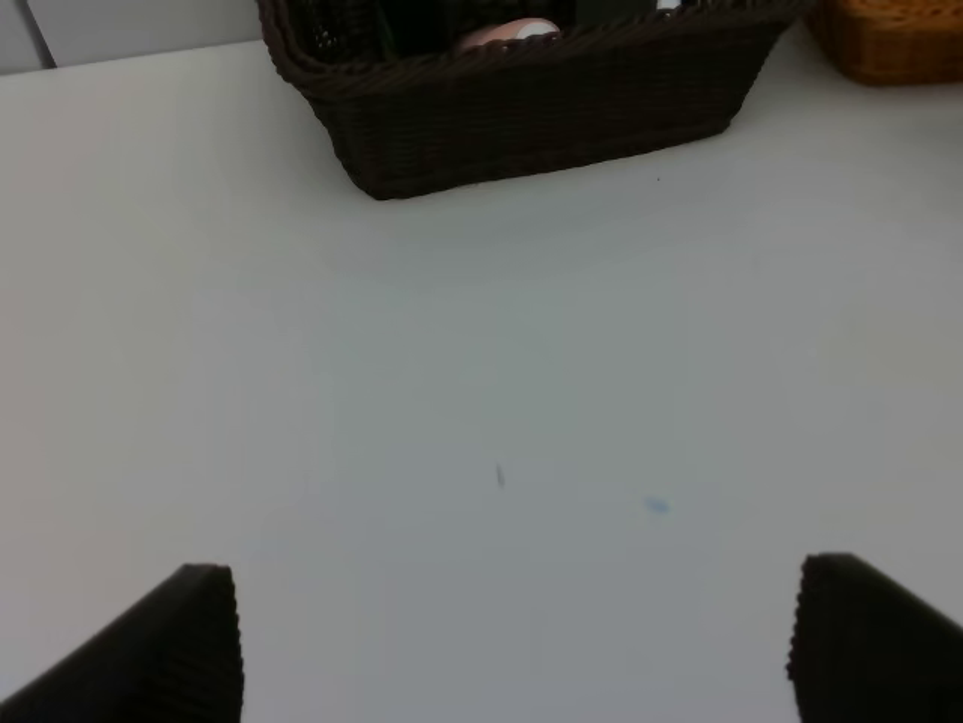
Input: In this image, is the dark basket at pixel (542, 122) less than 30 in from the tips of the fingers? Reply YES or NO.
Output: YES.
